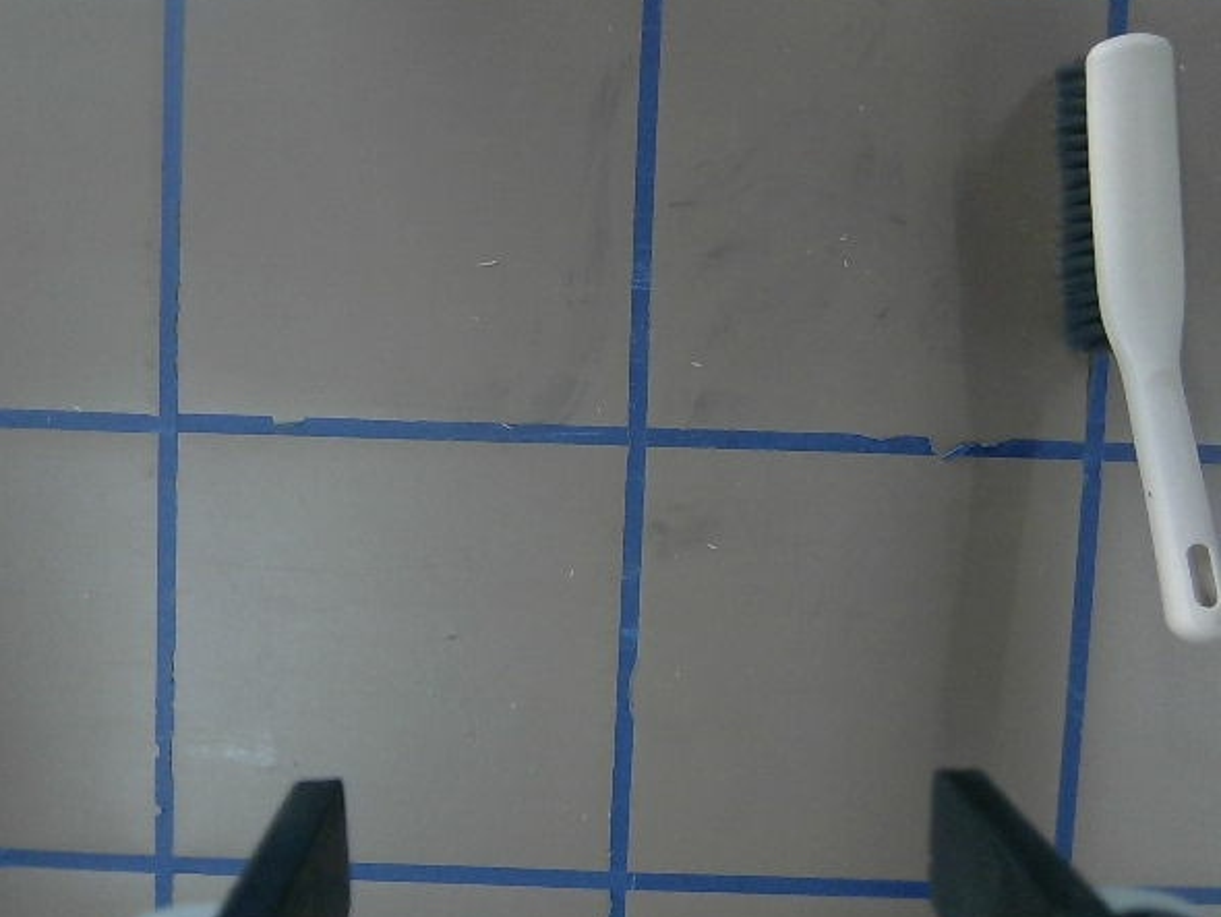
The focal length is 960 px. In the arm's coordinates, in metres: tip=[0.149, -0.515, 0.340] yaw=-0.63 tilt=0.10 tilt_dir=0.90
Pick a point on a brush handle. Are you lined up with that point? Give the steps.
Brush handle: at (1130, 67)
Spot straight below the gripper: (590, 561)
Offset right in the image ≈ 0.248 m
Offset up in the image ≈ 0.227 m
Image right, in the arm's axes = (cos(yaw), sin(yaw)) = (cos(-0.63), sin(-0.63)) = (0.808, -0.589)
Image up, in the arm's axes = (-sin(yaw), cos(yaw)) = (0.589, 0.808)
Move = offset right × image right + offset up × image up = 0.248 × (0.808, -0.589) + 0.227 × (0.589, 0.808) = (0.334, 0.037) m
Target = tip + move = (0.149, -0.515) + (0.334, 0.037) = (0.483, -0.478) m
Length of the move = √(0.334² + 0.037²) = 0.336 m
Lined up (within 0.02 m)? 0.336 ≥ 0.02, so no
